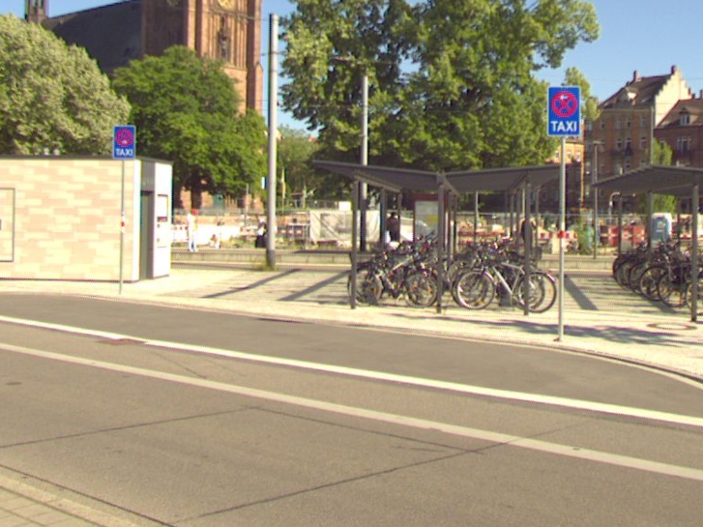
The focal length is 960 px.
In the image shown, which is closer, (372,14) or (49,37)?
(372,14)

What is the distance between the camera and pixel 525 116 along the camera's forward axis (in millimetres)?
57433

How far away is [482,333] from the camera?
1357 cm

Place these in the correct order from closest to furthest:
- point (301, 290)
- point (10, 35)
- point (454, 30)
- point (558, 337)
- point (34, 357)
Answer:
1. point (34, 357)
2. point (558, 337)
3. point (301, 290)
4. point (454, 30)
5. point (10, 35)

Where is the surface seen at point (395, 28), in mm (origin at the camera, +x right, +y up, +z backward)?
(2704, 14023, -58293)

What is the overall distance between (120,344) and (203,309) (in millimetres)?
3980

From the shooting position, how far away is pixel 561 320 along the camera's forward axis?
16193mm

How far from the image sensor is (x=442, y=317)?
16.3 metres

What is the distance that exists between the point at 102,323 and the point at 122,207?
25.9ft

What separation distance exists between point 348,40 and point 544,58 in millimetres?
12470

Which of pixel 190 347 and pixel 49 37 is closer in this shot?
pixel 190 347

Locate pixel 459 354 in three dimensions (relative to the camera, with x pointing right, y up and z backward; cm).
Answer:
(127, -102, -1132)

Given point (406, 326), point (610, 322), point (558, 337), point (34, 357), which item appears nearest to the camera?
point (34, 357)

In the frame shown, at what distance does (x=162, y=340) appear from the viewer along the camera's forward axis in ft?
41.8

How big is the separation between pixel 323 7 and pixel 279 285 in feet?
138

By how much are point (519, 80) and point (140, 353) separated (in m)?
51.8

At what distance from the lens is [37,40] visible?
2915 inches

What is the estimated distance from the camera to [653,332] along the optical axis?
14812 mm

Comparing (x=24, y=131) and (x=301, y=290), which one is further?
(x=24, y=131)

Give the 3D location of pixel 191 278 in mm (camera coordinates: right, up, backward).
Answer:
(-4158, -362, -25427)

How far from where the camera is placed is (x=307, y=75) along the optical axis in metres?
59.2

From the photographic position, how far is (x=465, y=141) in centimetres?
5663

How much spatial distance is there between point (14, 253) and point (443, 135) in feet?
130
